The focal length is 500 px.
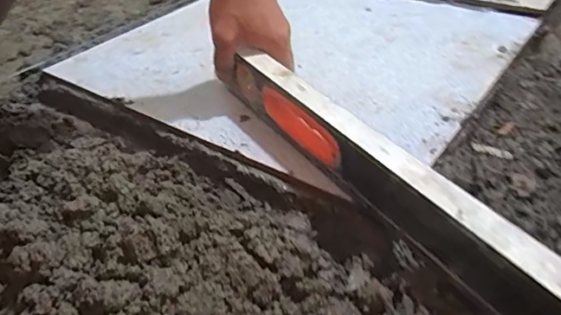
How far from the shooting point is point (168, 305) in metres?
0.355

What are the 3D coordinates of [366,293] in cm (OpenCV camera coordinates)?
(5.9, 9.6, 36.7)

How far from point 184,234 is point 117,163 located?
0.362ft

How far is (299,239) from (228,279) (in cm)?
6.2

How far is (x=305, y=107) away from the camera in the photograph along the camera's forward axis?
17.46 inches

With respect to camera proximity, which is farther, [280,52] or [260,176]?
[280,52]

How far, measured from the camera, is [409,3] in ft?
2.653

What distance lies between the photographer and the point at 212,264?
0.374 meters

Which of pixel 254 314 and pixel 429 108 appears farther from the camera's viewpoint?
pixel 429 108

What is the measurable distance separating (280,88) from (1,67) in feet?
1.689

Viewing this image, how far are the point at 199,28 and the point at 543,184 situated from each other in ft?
1.642

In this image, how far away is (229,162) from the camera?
1.635ft

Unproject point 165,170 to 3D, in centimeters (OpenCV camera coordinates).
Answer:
(-10.9, 1.2, 46.8)

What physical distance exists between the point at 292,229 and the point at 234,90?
236 millimetres

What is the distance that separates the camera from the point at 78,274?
1.201 feet

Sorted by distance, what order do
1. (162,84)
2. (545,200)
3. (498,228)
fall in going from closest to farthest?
(498,228), (545,200), (162,84)

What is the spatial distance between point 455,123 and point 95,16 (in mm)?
684

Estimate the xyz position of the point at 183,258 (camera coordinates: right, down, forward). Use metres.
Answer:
(-0.074, 0.076, 0.381)

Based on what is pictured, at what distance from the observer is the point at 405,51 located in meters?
0.670

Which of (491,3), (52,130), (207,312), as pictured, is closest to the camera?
(207,312)

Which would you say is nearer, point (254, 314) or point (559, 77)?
point (254, 314)

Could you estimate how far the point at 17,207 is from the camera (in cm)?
41.6

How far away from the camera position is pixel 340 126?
16.16 inches
